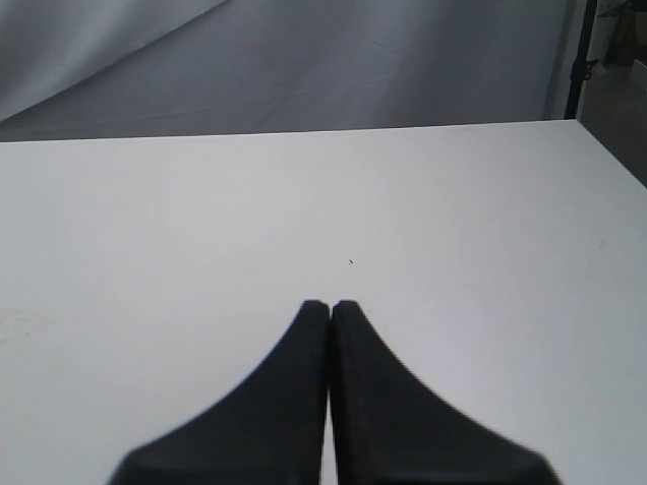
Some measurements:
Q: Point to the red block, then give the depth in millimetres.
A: I'd need a view that shows the red block, and this one doesn't.
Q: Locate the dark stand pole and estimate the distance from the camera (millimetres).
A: (581, 72), 854 mm
